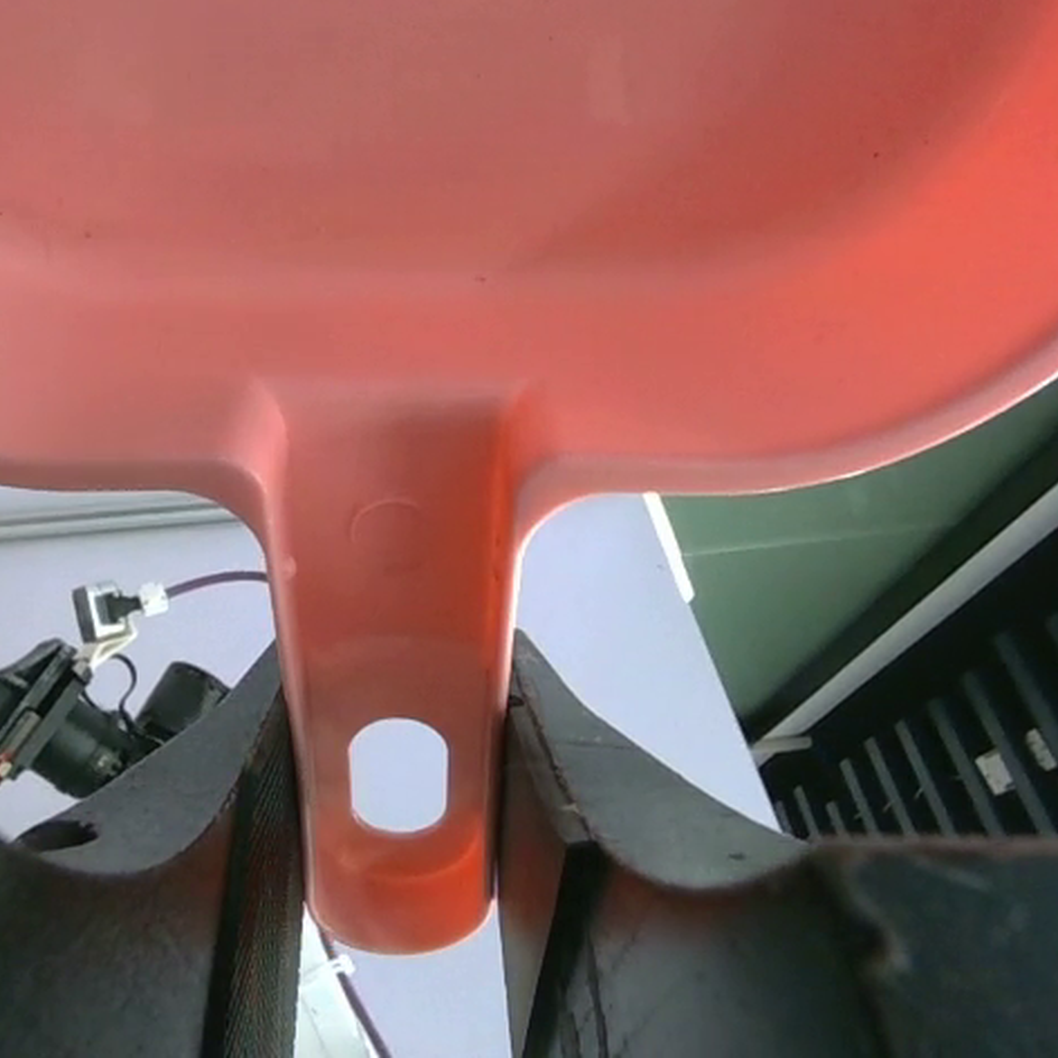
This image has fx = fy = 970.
Cropping slivers off the image's lower edge, which object is lost sooner, the pink dustpan or the handle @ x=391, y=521?
The handle.

Picture a shutter sliding down over the image from the top. Which gets covered first: the handle or the pink dustpan?
The pink dustpan.

